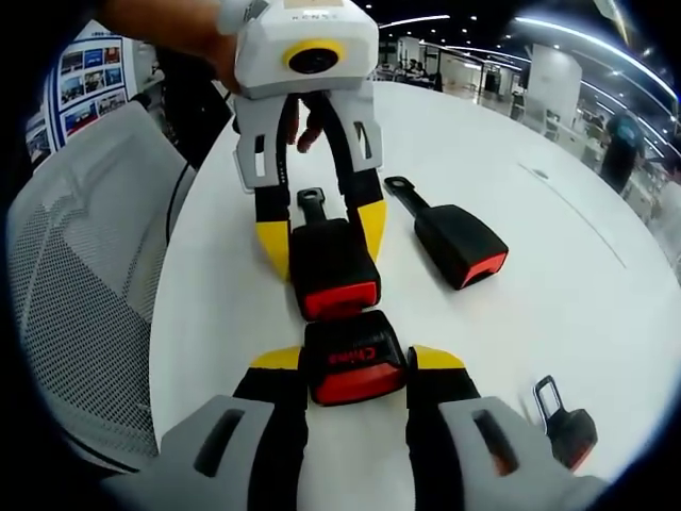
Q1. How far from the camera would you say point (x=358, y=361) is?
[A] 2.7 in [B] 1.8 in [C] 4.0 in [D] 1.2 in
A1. C

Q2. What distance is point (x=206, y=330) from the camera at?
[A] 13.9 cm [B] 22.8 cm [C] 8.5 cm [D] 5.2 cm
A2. A

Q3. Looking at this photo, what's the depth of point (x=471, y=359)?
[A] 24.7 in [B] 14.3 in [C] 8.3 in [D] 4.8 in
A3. D

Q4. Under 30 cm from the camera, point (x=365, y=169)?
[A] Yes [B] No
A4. A

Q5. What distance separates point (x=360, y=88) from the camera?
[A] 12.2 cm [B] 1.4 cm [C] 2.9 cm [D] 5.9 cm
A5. A

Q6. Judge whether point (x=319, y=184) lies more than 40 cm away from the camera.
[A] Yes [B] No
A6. B

